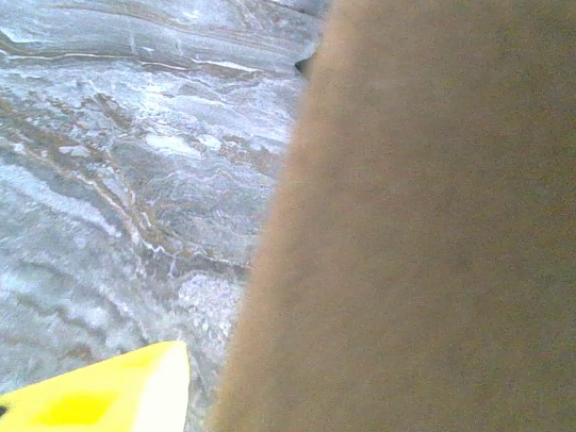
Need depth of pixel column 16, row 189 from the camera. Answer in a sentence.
From where the picture was taken, pixel column 16, row 189 is about 0.210 metres away.

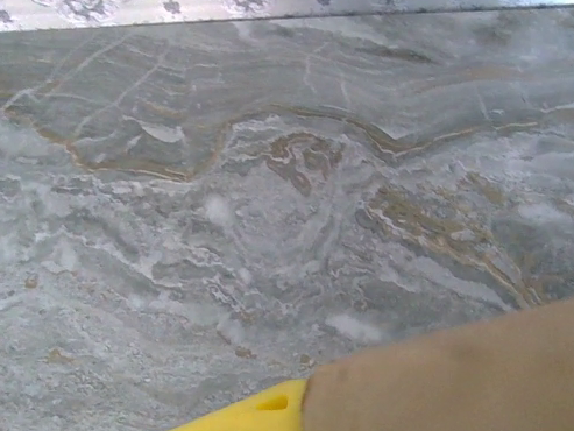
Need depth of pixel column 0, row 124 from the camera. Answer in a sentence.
From where the picture was taken, pixel column 0, row 124 is about 0.312 metres away.

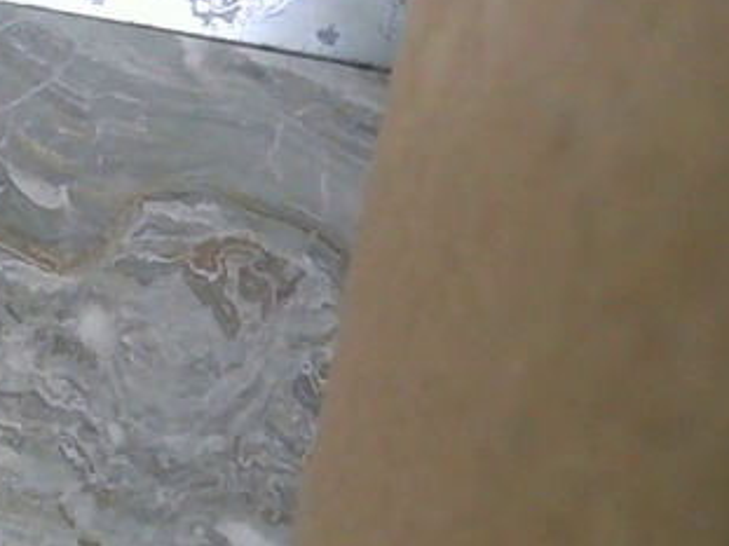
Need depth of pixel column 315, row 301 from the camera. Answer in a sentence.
From where the picture was taken, pixel column 315, row 301 is about 0.417 metres away.

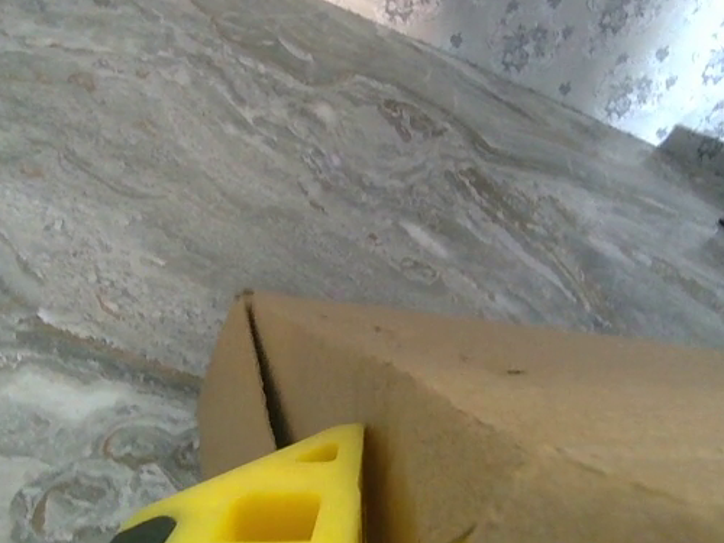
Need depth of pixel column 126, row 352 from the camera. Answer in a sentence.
From where the picture was taken, pixel column 126, row 352 is about 0.212 metres away.

